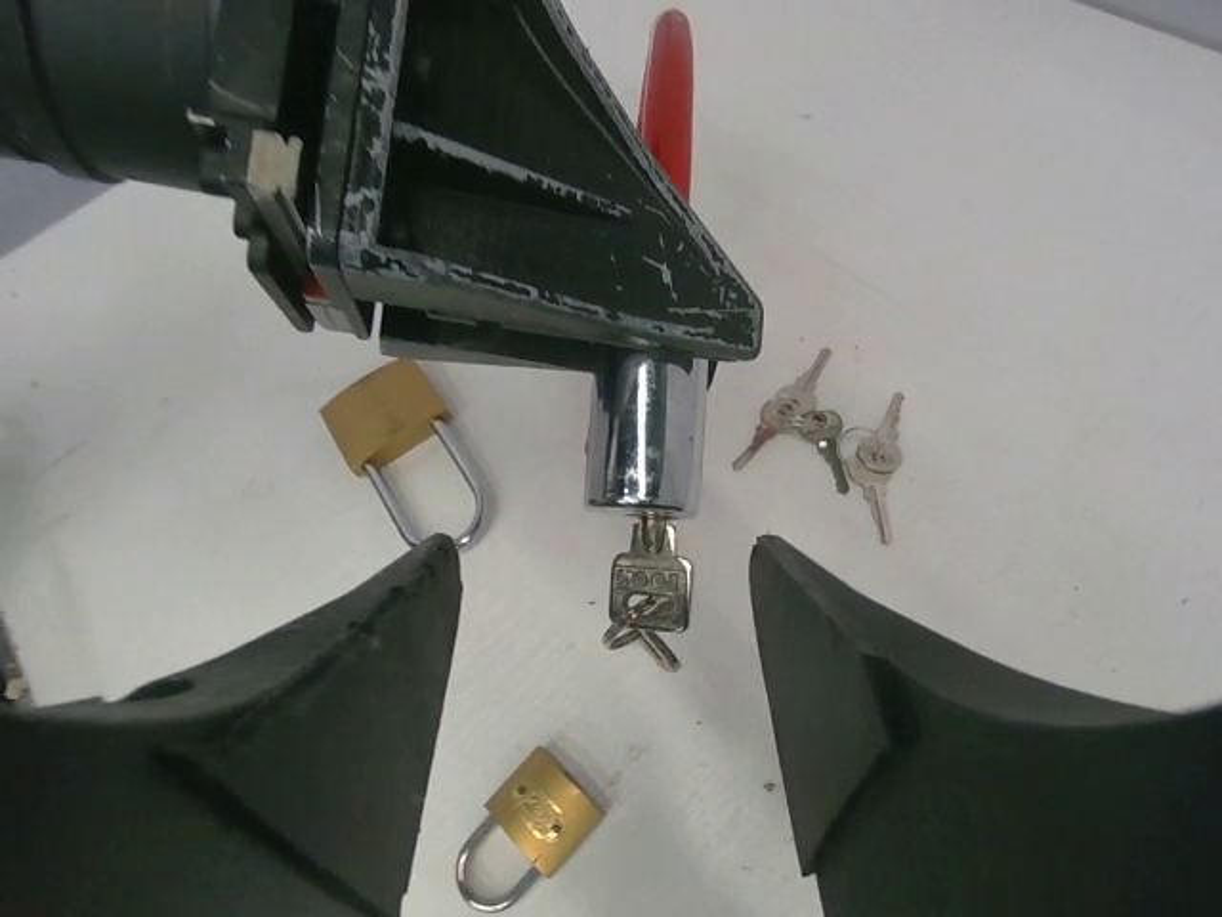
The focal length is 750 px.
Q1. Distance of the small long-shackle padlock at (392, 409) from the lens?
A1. 37.8 centimeters

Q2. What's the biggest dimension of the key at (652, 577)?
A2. 2.3 centimeters

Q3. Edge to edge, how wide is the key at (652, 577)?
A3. 1.7 centimeters

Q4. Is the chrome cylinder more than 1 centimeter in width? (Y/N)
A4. Y

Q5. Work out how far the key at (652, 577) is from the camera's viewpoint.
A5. 15.4 centimeters

